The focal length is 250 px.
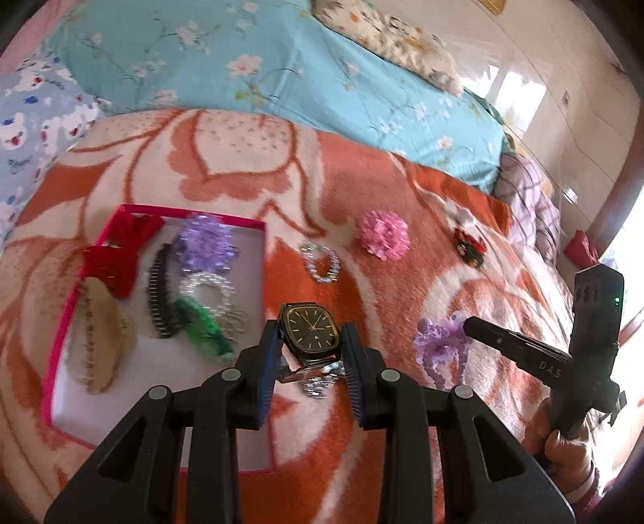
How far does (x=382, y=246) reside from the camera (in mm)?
370

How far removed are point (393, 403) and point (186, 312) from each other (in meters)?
0.208

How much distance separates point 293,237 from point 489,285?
0.405 meters

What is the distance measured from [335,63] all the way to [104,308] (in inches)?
22.75

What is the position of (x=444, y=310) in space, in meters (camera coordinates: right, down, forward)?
(0.206, 0.072, 0.336)

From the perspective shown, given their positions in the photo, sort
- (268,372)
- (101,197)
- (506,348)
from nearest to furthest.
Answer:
1. (268,372)
2. (506,348)
3. (101,197)

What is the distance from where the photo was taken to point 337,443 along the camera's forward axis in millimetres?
196

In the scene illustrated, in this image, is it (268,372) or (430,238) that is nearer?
(268,372)

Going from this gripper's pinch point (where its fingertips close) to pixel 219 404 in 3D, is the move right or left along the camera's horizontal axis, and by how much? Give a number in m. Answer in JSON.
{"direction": "left", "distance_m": 0.027}

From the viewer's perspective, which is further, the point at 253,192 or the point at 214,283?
the point at 253,192

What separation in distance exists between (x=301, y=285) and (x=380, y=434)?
204mm

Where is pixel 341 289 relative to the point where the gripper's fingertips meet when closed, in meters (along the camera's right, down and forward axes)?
(0.045, 0.001, 0.210)

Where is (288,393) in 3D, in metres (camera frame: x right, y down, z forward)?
(-0.021, 0.127, 0.219)

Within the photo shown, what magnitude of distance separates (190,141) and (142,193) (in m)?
0.150

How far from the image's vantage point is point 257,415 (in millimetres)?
67

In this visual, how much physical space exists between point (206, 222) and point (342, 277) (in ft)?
0.658

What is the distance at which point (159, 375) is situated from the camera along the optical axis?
0.592 feet

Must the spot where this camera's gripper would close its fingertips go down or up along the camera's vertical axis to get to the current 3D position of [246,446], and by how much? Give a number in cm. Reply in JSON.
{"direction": "down", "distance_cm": 11.9}

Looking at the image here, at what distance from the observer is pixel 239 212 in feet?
1.166

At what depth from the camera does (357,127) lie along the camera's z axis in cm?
52.3

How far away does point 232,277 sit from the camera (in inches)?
10.98

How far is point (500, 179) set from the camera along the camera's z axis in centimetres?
68.1

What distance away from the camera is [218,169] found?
385 mm

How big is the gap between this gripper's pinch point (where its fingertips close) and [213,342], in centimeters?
12.2

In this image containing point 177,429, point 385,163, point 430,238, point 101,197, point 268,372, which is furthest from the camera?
point 385,163

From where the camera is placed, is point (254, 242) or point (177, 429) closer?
point (177, 429)

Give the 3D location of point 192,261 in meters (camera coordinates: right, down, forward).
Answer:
(-0.129, -0.002, 0.252)
